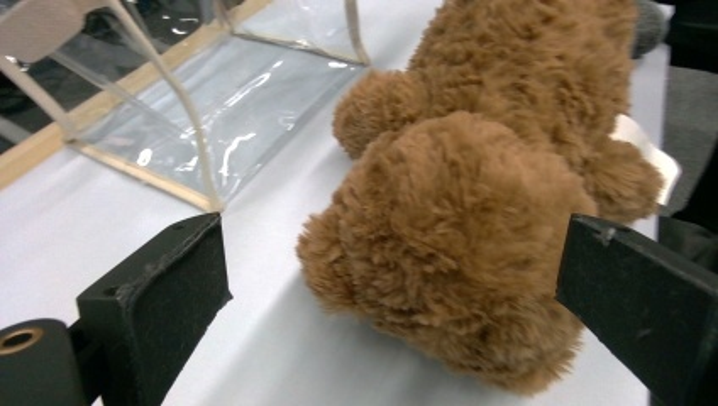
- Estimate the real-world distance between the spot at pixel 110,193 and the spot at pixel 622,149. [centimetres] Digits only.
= 38.0
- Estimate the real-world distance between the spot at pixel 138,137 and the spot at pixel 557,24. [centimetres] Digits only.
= 36.9
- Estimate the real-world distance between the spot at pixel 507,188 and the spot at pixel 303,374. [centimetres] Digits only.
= 16.0
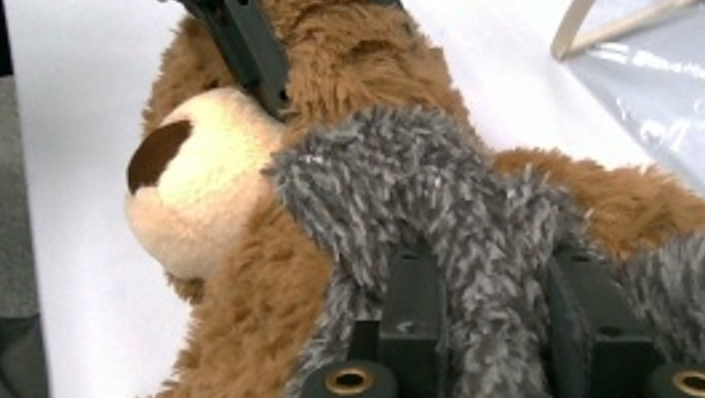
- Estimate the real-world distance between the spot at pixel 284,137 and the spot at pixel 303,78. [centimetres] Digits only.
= 1.8
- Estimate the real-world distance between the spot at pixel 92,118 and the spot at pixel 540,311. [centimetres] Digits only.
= 34.1
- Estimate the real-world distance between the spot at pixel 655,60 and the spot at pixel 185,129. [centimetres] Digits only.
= 27.9
